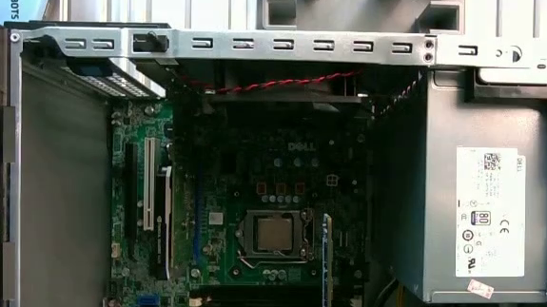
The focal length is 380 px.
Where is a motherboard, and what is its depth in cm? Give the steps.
Position in the image: (224, 190)
Edges: (112, 225), (368, 230)
Size in the image = sqrt((368 - 112)^2 + (230 - 225)^2) = 256 px
Actual size: about 24.6 cm
Depth = focal length * actual size / size in the image = 380 * 24.6 / 256 = 36.5 cm
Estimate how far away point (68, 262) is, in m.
0.296
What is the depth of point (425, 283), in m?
0.224
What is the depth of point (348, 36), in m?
0.206
